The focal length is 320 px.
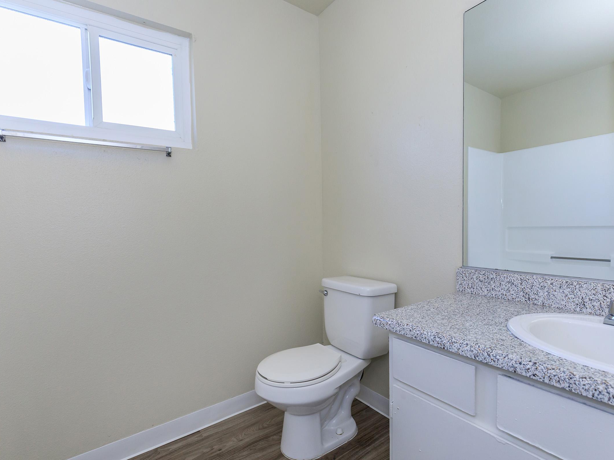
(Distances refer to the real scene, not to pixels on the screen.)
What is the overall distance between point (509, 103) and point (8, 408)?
7.64 ft

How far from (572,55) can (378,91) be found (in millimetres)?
857

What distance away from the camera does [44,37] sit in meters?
1.44

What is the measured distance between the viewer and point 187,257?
5.58ft

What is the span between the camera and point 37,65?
4.67 feet

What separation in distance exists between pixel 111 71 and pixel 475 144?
171 centimetres

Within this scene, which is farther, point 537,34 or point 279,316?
point 279,316

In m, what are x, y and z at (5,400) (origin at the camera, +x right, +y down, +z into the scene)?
(-1.20, 0.68, 1.32)

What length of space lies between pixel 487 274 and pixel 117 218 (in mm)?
1638

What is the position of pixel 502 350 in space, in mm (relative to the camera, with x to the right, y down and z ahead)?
(456, 282, 742)

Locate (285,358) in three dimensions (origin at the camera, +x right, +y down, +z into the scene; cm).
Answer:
(-10, 62, 157)

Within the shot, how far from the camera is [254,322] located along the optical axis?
1.93 metres

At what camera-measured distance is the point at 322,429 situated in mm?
1588

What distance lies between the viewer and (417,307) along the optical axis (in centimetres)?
115

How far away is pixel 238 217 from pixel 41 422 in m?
1.23

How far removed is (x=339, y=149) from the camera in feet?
6.69

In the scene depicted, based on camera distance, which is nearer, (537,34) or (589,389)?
(589,389)

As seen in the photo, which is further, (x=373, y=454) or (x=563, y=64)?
(x=373, y=454)

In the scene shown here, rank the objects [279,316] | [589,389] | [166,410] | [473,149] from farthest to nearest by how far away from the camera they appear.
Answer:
1. [279,316]
2. [166,410]
3. [473,149]
4. [589,389]

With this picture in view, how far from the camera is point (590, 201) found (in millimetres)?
1029

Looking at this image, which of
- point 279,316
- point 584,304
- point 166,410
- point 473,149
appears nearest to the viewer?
point 584,304

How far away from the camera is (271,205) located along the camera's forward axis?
198cm

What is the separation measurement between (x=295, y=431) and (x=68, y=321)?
112 centimetres
